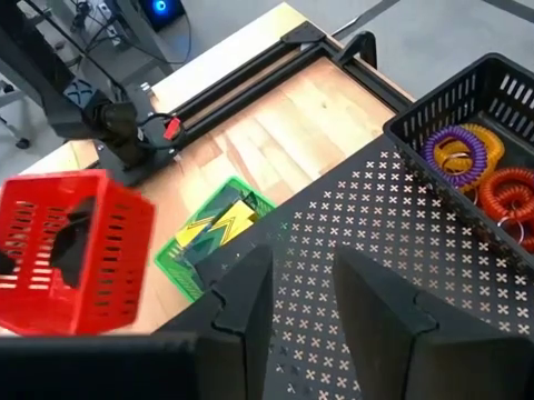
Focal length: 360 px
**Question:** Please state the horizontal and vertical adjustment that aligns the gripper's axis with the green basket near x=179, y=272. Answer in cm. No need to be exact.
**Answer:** 13 cm to the left, 19 cm down.

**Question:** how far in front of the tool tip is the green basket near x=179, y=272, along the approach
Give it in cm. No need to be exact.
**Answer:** 29 cm.

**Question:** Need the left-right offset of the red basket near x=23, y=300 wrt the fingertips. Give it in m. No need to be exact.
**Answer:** 0.22 m to the left.

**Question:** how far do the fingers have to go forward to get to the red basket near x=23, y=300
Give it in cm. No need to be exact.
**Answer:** 15 cm.

